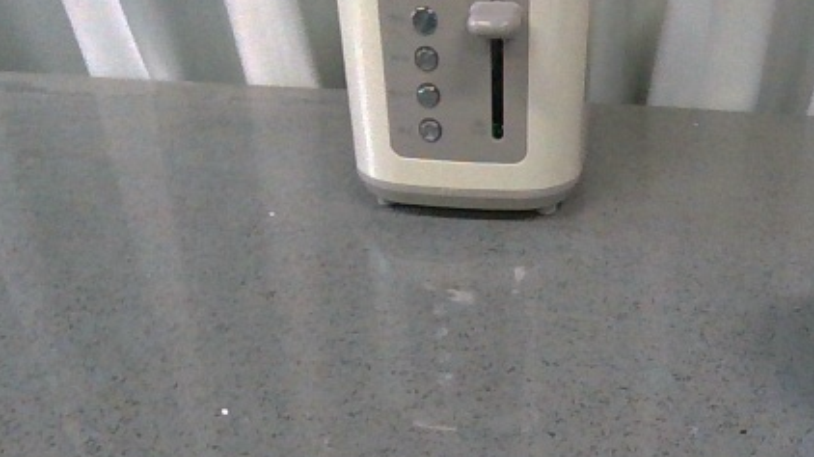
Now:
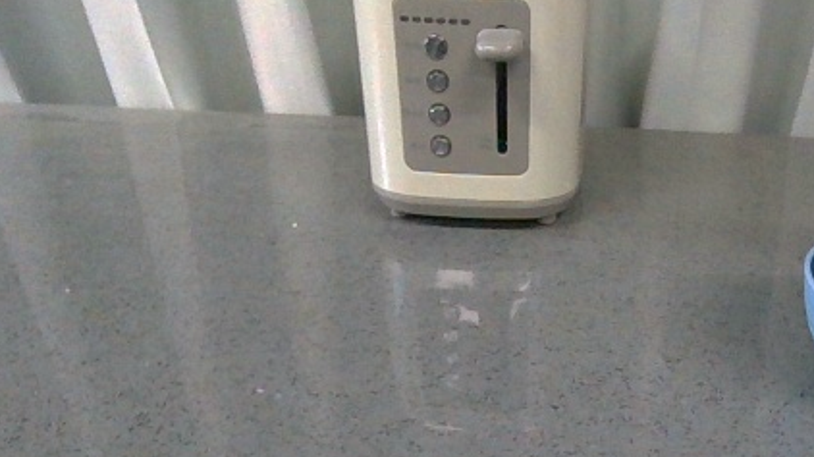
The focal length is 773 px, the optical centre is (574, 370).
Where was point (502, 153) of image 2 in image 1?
[497, 138]
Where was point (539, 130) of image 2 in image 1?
[538, 113]
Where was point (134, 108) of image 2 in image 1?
[105, 78]
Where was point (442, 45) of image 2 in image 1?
[431, 18]
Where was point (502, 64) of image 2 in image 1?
[497, 41]
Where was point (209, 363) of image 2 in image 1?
[170, 378]
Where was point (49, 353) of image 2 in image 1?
out of view
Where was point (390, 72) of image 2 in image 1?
[374, 48]
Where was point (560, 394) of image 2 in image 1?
[558, 418]
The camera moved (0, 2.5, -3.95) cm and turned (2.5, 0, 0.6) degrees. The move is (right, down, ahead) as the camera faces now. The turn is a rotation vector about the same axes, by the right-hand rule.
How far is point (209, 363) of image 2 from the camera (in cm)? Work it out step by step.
Same point in image 1: (170, 378)
Lens distortion: small
Corrected for the turn = (170, 378) rotated by (-2.5, 0, -0.6) degrees = (170, 416)
Shift in y = 416 - 363 = 53 px
Pixels from centre = 416 - 370 = 46 px
Depth = (focal length * move down - pixels from centre * move ahead) / shift = (773 * 2.5 - 46 * (-3.95)) / 53 = (1932.5 - (-181.7)) / 53 = 2114.2 / 53 = 39.9 cm
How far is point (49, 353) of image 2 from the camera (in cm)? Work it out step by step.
Same point in image 1: out of view, so can't triangulate
Depth ~ 39.9 cm
